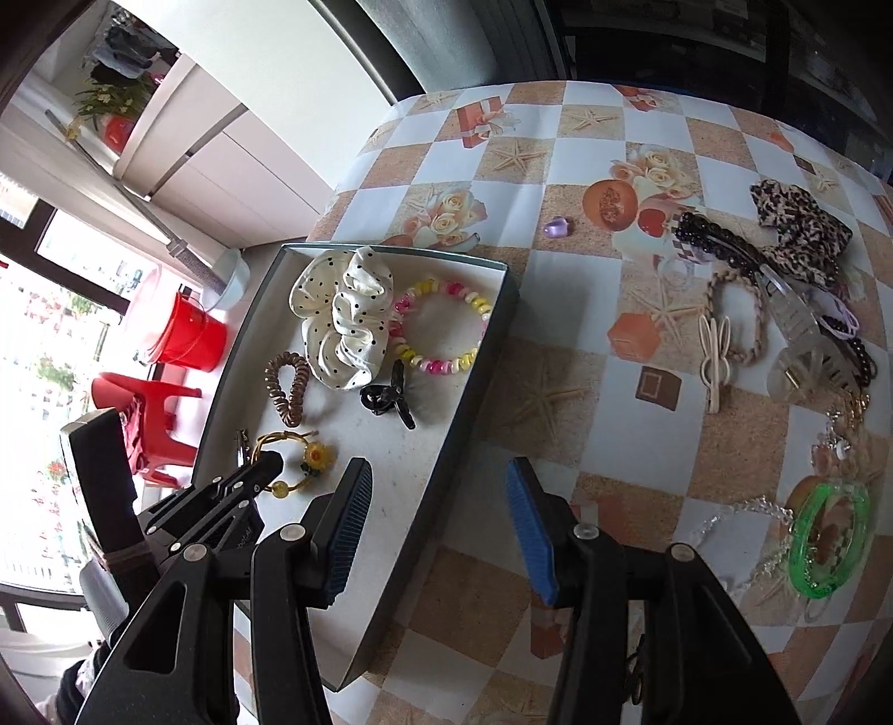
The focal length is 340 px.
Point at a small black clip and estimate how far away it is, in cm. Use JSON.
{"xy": [379, 399], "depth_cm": 20.6}
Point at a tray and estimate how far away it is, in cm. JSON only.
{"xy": [413, 464], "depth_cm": 20.5}
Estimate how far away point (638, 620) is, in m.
0.129
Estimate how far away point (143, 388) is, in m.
1.045
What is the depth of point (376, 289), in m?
0.198
